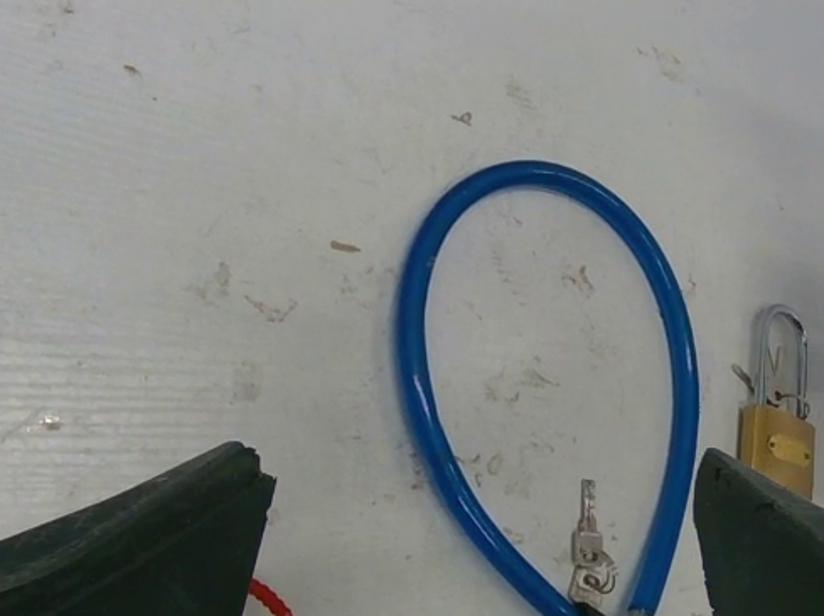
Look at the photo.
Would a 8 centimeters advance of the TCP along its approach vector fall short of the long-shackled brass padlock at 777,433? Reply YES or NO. YES.
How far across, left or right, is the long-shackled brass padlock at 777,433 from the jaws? Something like 16.2 centimeters right.
